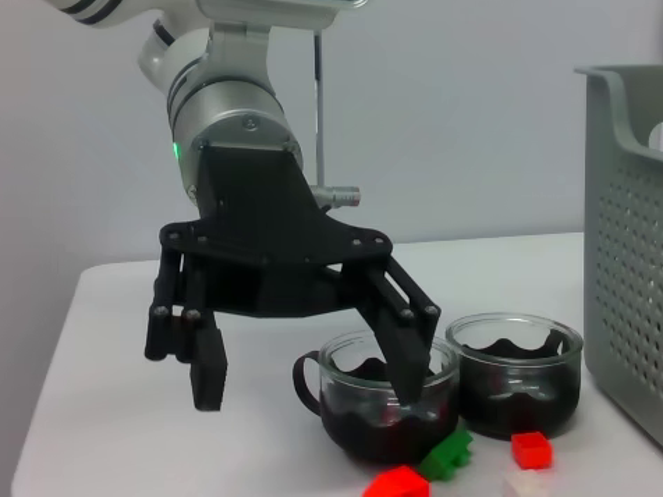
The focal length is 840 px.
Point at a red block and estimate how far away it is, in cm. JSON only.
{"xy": [532, 451], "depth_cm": 44.7}
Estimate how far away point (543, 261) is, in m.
0.81
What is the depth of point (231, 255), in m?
0.37
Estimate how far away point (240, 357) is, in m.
0.60
